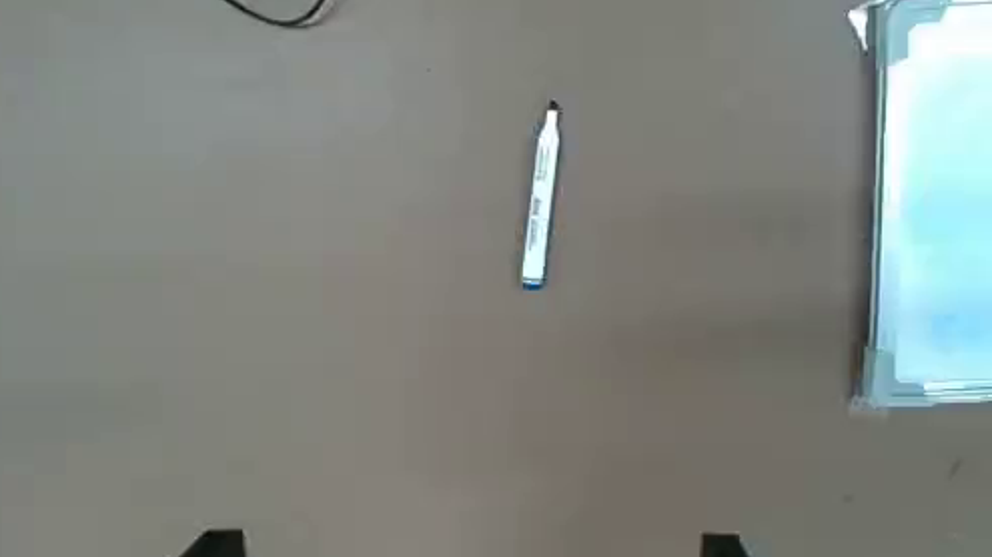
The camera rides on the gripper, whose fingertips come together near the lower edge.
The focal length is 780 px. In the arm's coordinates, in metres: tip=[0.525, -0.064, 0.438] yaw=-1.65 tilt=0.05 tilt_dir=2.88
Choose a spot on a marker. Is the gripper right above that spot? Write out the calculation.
Marker: pixel (548, 141)
Going straight down, the gripper lands at: (522, 261)
Error right in the picture ≈ 0.019 m
Error up in the picture ≈ 0.088 m
Picture right, in the arm's axes = (cos(yaw), sin(yaw)) = (cos(-1.65), sin(-1.65)) = (-0.079, -0.997)
Picture up, in the arm's axes = (-sin(yaw), cos(yaw)) = (0.997, -0.079)
Move = error right × picture right + error up × picture up = 0.019 × (-0.079, -0.997) + 0.088 × (0.997, -0.079) = (0.086, -0.026) m
New position = tip + move = (0.525, -0.064) + (0.086, -0.026) = (0.611, -0.090) m
Distance to move = √(0.086² + (-0.026)²) = 0.090 m
Lined up (within 0.02 m)? 0.090 ≥ 0.02, so no
